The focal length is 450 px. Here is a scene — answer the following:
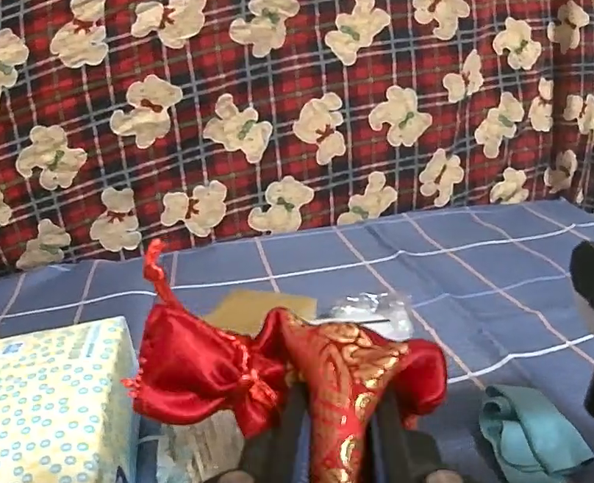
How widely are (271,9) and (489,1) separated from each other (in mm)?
268

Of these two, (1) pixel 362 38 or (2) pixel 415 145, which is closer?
(1) pixel 362 38

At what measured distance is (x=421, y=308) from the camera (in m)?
0.333

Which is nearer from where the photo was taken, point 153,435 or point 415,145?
point 153,435

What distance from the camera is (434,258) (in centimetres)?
42.2

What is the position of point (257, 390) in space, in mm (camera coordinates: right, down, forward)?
(-11, 39, 114)

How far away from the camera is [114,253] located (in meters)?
0.480

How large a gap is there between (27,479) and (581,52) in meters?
0.699

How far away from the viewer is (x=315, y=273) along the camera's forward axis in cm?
41.1

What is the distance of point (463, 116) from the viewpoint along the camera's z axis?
0.520 meters

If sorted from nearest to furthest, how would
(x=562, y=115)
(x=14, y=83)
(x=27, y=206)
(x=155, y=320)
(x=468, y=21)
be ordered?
(x=155, y=320), (x=14, y=83), (x=27, y=206), (x=468, y=21), (x=562, y=115)

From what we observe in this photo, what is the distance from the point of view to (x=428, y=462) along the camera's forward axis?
78mm

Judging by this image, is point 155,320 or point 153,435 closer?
point 155,320

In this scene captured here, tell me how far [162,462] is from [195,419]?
0.086 metres

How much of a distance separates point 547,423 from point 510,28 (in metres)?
0.505

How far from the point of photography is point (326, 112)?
0.484 meters

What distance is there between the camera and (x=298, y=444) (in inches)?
3.29

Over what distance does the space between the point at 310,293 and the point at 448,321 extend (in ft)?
0.388

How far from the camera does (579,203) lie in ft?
1.889

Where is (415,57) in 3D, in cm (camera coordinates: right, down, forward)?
(13.2, -21.6, 47.8)

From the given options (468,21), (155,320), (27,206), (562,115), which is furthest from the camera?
(562,115)

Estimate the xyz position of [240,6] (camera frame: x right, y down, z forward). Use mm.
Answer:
(-61, -237, 409)
